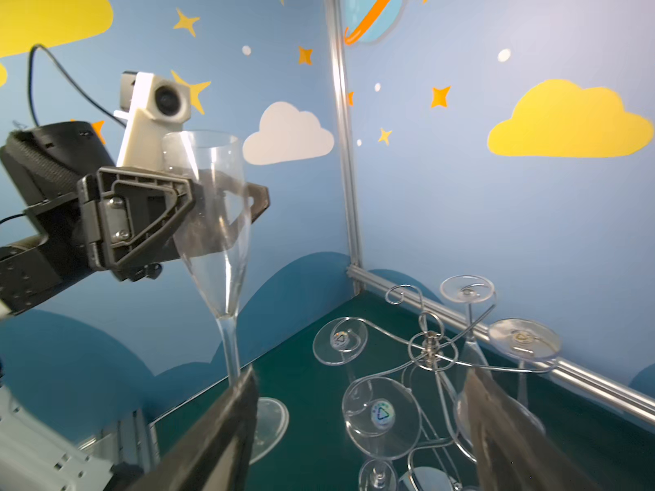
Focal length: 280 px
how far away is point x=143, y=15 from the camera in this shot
Approximately 59.4 centimeters.

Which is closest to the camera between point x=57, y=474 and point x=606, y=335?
Should be point x=57, y=474.

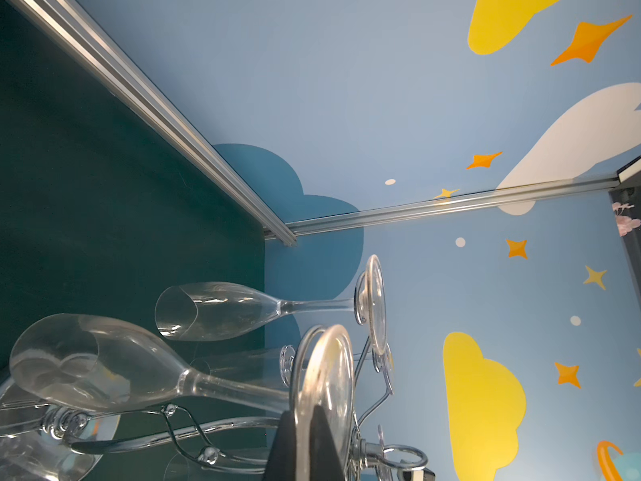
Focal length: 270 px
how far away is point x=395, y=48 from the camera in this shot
Approximately 37.3 centimeters.

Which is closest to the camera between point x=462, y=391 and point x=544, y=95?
Should be point x=544, y=95.

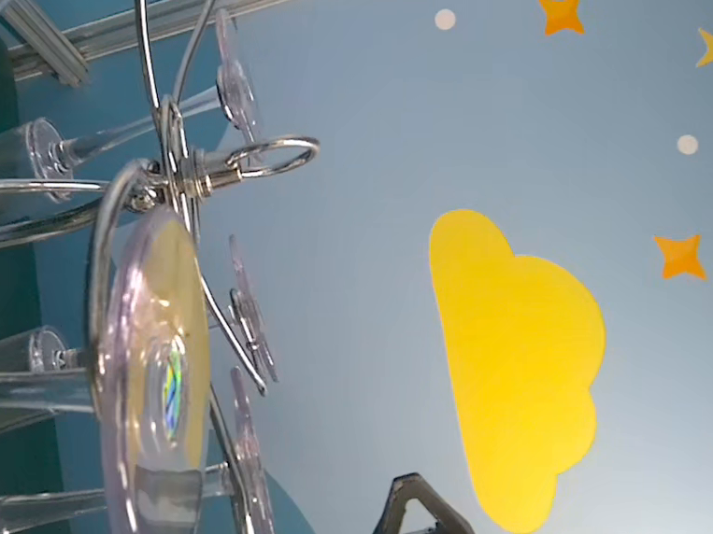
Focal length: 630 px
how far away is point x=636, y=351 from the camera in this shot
Approximately 83.8 centimeters.

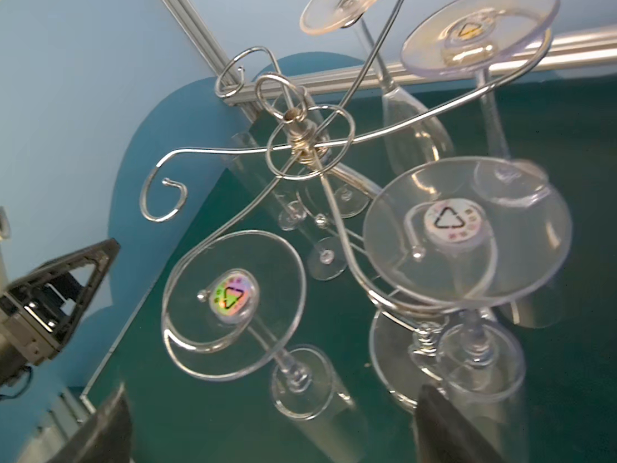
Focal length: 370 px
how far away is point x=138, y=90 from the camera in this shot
Approximately 74.2 centimeters.

